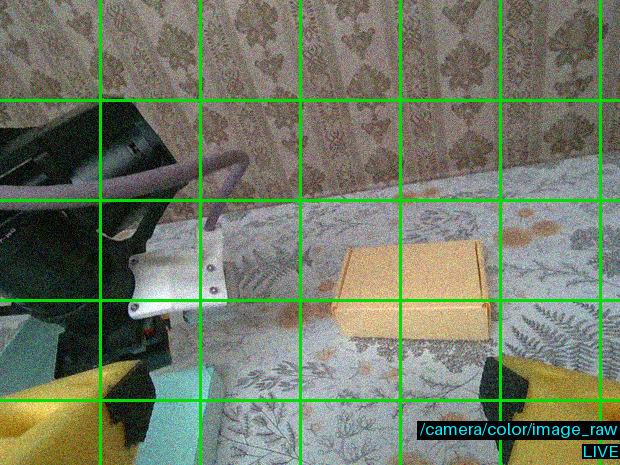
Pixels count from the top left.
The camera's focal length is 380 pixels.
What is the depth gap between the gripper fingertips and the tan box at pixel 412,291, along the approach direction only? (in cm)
25.0 cm
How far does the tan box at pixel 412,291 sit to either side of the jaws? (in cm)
Right: 10.1 cm
